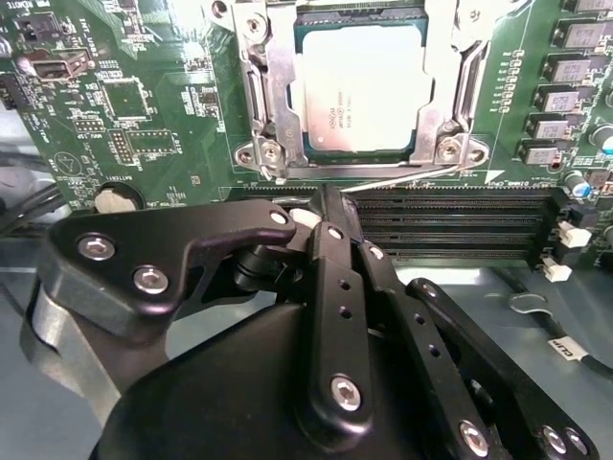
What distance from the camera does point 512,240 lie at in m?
0.17

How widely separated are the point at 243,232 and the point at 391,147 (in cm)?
7.7

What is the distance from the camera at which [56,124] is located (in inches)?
6.40

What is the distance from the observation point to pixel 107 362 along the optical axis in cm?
6.2

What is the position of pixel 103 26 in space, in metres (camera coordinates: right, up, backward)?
(-0.073, 0.073, -0.136)

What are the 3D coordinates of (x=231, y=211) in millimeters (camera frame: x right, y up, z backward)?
(-20, 5, -103)

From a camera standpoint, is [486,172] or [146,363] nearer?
[146,363]

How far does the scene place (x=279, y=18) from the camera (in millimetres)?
123

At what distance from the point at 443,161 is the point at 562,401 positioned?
0.334 ft

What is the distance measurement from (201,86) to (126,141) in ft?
0.15

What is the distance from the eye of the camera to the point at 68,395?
15.2 centimetres

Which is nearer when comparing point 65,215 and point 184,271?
point 184,271

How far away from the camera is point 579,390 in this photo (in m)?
0.14

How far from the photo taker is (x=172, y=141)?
16.2 cm

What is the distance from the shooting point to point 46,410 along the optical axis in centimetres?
14.7

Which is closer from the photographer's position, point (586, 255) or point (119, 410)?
point (119, 410)

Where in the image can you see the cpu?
(360, 86)

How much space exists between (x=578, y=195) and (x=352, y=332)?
0.13 meters
